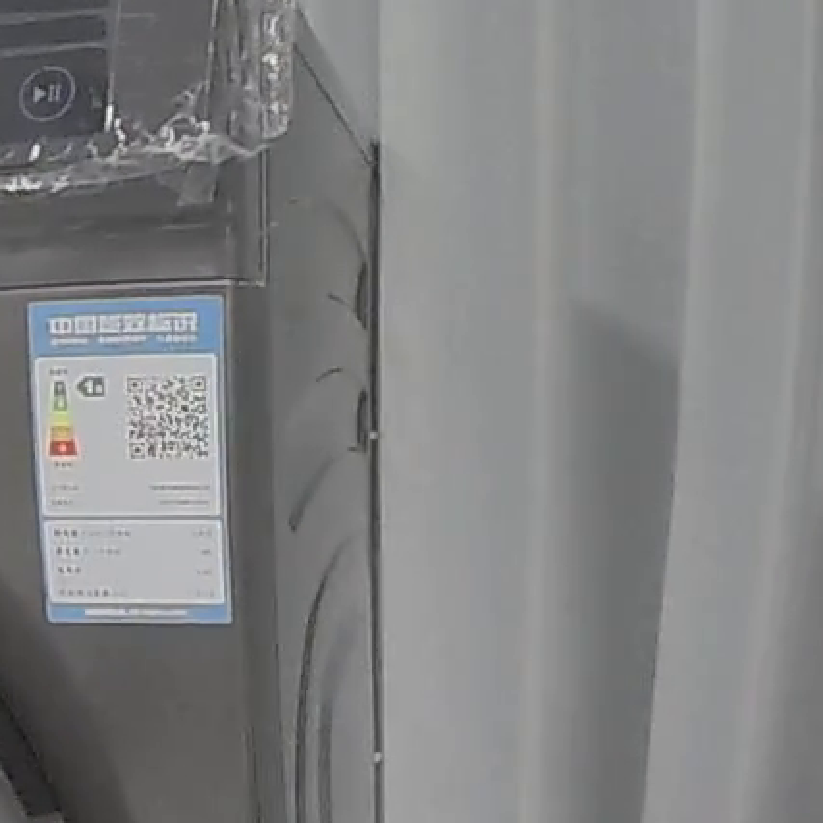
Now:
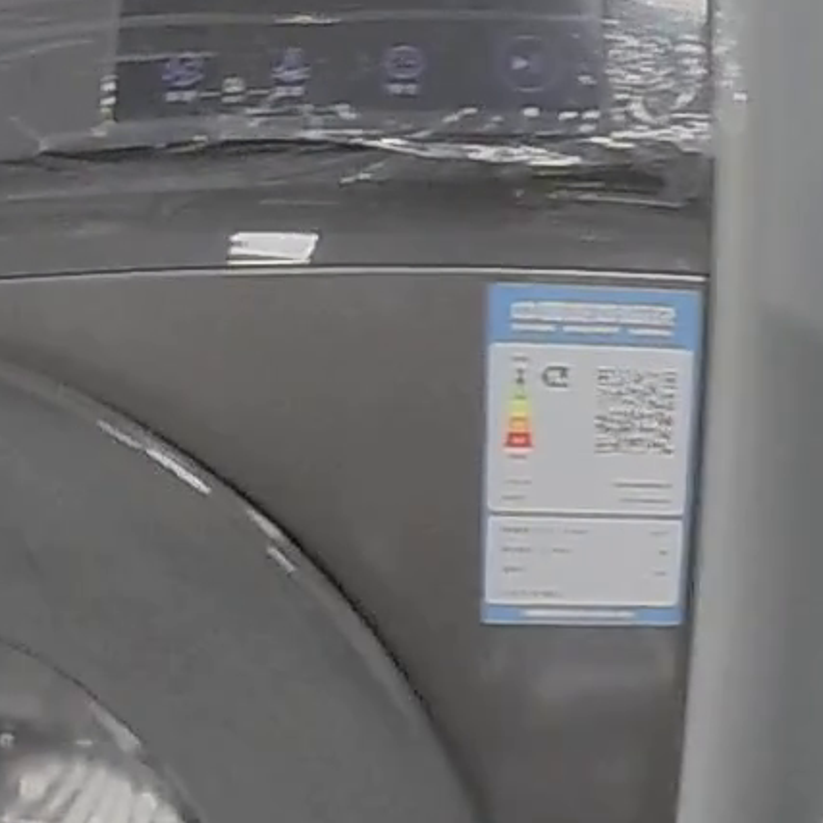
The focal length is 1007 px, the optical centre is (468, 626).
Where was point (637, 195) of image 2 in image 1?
[164, 208]
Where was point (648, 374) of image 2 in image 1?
[177, 380]
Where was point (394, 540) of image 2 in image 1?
out of view
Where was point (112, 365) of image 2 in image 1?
out of view
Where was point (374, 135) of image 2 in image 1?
out of view
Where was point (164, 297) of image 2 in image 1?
out of view
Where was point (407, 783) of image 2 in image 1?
out of view
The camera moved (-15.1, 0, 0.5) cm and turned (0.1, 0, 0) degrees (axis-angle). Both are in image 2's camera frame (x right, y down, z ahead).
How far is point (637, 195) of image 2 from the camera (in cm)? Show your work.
In image 1: (164, 208)
Lens distortion: too large to triangulate
Estimated depth ≈ 29.1 cm
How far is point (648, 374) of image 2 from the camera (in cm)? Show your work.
In image 1: (177, 380)
Lens distortion: too large to triangulate
Estimated depth ≈ 31.0 cm
